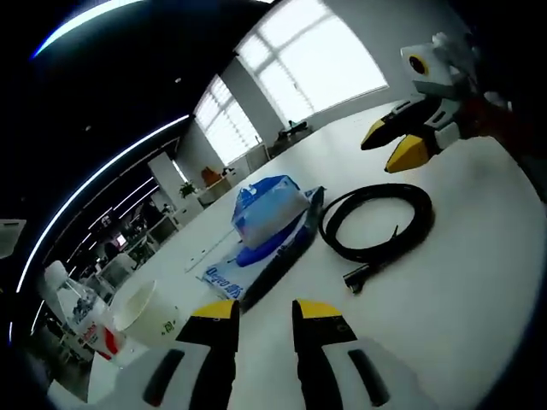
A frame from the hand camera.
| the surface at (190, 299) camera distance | 10.0 inches |
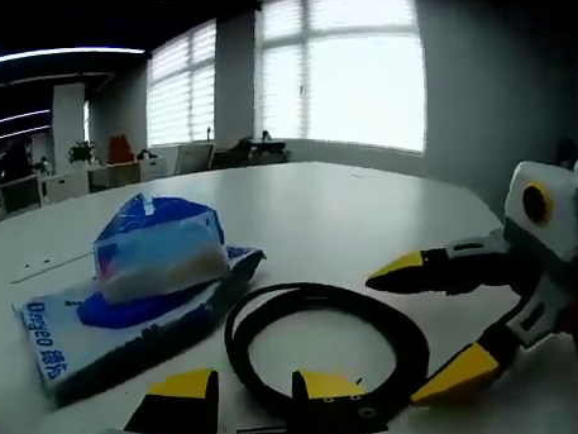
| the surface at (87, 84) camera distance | 167.3 inches |
